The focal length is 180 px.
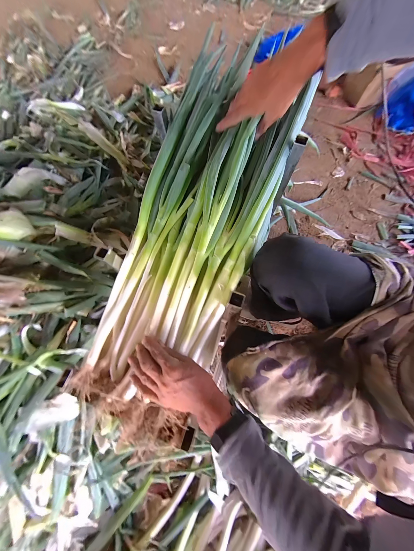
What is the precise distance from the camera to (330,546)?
0.642 ft

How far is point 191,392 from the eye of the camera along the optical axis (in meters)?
0.308

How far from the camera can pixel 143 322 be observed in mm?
378

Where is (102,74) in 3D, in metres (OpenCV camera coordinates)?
(-0.676, -1.297, 1.189)

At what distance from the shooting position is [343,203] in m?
0.869

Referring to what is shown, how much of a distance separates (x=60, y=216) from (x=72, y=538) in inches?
38.37

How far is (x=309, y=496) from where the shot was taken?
0.742 feet

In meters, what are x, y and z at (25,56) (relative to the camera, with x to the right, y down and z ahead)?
(-1.258, -1.520, 1.279)

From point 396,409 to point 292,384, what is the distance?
16.0 centimetres

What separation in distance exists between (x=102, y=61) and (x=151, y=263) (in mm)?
1745

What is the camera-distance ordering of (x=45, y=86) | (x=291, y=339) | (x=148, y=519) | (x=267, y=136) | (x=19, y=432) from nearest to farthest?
(x=291, y=339) < (x=267, y=136) < (x=19, y=432) < (x=148, y=519) < (x=45, y=86)

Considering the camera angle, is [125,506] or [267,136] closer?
[267,136]

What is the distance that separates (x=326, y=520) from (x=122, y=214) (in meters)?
0.917

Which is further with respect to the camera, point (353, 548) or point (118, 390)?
point (118, 390)

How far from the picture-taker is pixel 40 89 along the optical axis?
3.650ft

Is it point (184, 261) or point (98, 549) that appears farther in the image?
point (98, 549)

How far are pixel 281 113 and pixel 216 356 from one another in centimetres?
70.8

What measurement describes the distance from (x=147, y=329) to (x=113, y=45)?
195.6cm

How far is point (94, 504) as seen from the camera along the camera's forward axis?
543mm

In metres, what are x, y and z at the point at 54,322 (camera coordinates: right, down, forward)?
(-0.501, 0.156, 0.606)

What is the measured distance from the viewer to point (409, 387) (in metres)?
0.295

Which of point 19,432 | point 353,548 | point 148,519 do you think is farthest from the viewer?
point 148,519

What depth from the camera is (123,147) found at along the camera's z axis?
917mm
